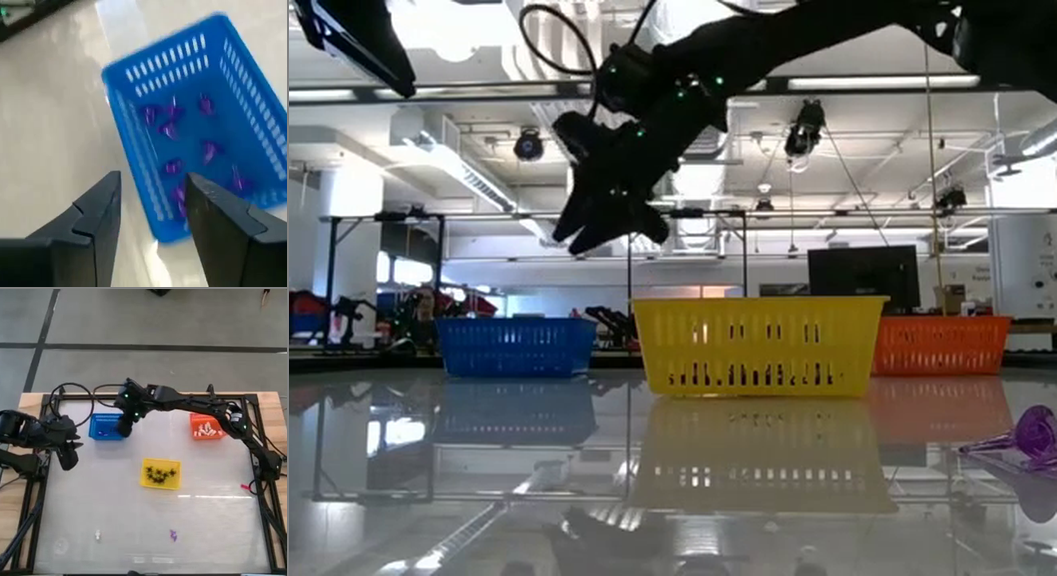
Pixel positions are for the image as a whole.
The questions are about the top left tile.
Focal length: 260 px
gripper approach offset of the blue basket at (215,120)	0.137 m.
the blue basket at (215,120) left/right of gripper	Right.
